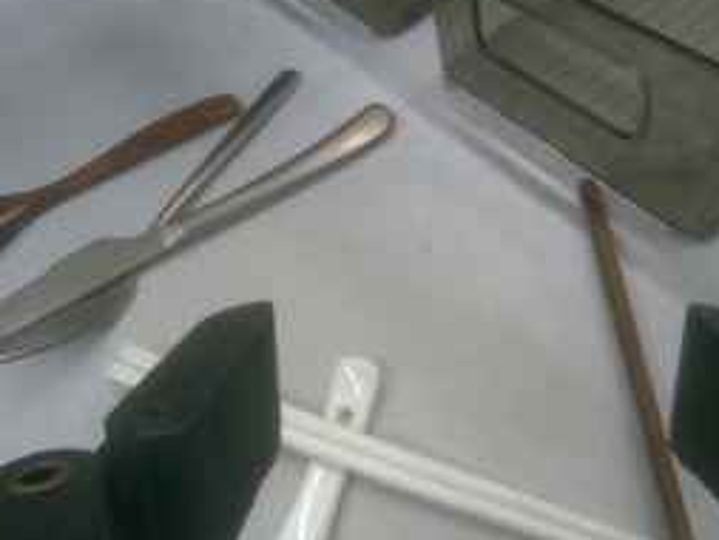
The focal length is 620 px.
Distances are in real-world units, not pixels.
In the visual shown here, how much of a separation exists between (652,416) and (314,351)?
0.398 ft

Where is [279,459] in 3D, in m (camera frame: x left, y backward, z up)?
(0.027, -0.214, -0.065)

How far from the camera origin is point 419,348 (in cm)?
22.5

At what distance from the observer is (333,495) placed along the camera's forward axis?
198 mm

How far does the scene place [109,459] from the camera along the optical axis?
68 millimetres

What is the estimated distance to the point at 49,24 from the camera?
0.40 metres

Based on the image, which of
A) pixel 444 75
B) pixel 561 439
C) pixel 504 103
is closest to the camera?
pixel 561 439

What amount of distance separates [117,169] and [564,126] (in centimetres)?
21.0

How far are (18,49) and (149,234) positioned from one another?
0.647 feet

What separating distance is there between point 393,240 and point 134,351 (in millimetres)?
107

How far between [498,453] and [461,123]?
153mm

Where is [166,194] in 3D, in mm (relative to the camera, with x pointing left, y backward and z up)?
(89, -299, 35)

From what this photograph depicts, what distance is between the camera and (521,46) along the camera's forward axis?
0.30 metres

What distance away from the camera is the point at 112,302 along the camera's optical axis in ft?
0.88

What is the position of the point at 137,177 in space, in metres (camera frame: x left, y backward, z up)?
(0.105, -0.310, 0.044)

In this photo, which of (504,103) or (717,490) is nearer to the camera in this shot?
(717,490)

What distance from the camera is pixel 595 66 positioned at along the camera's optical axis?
0.915 feet

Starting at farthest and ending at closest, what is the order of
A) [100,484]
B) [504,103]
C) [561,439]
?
[504,103] → [561,439] → [100,484]

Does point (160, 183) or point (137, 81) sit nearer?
point (160, 183)

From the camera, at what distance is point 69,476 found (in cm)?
6.7

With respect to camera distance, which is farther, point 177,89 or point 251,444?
point 177,89

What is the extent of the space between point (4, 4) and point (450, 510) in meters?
0.43

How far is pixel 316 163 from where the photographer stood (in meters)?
0.28
